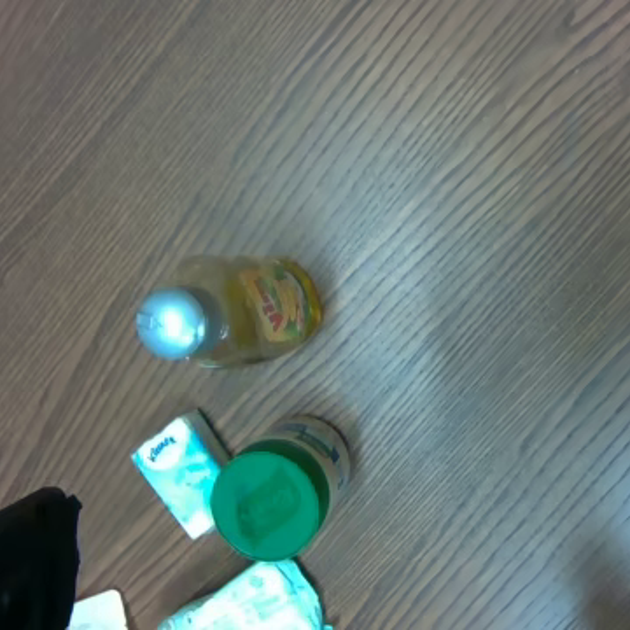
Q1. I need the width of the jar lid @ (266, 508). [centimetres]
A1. 6.4 cm

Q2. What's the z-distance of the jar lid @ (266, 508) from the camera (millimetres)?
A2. 325 mm

